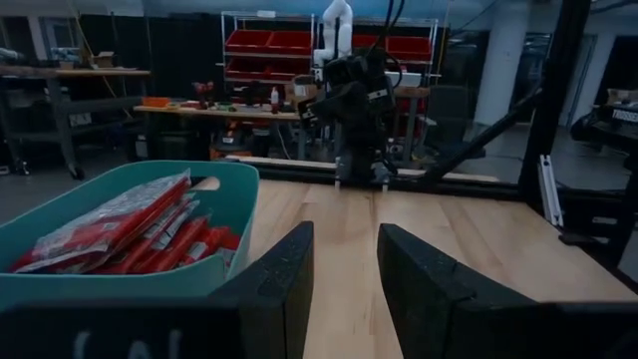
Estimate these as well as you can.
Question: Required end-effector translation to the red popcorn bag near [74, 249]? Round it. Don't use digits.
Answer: Nineteen centimetres to the left, then seven centimetres down, then eleven centimetres forward.

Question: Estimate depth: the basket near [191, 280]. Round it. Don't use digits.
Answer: Twenty-two centimetres.

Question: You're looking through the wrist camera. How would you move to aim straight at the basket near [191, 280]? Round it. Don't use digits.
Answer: Ten centimetres to the left, then nine centimetres down.

